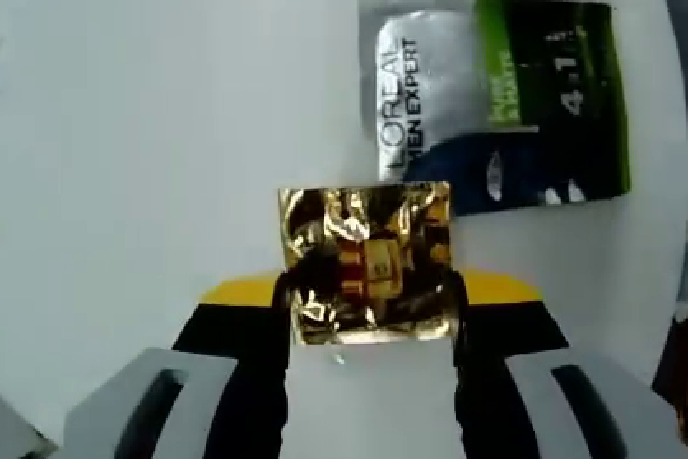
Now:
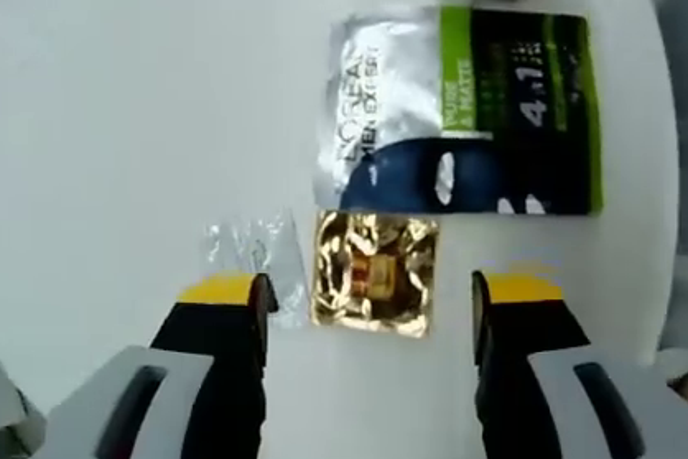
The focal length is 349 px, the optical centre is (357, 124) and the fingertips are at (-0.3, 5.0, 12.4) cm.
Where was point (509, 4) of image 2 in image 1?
out of view
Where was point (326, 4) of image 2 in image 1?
out of view
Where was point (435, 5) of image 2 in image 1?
out of view
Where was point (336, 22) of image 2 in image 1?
[365, 8]
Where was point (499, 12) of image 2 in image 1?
out of view
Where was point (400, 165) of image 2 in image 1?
[449, 165]
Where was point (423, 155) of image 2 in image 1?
[471, 152]
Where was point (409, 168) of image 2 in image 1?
[458, 168]
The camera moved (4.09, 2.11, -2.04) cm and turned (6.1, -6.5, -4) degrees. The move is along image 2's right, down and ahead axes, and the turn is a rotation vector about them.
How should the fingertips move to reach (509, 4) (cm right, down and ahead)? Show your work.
Match in image 1: out of view, so can't triangulate
Depth: about 19.1 cm
Right of the camera: about 9.3 cm
Down from the camera: about -7.4 cm
From the fingertips = (right, down, depth) - fingertips = (9.3, -7.4, 19.1) - (-0.3, 5.0, 12.4) = (9.6, -12.4, 6.7) cm
Between the fingers? no
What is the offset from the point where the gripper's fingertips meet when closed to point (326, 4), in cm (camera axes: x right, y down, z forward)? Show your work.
Match in image 1: out of view, so can't triangulate
Depth: about 21.2 cm
Right of the camera: about -2.0 cm
Down from the camera: about -7.7 cm
From the fingertips = (right, down, depth) - fingertips = (-2.0, -7.7, 21.2) - (-0.3, 5.0, 12.4) = (-1.7, -12.7, 8.8) cm
Between the fingers? no
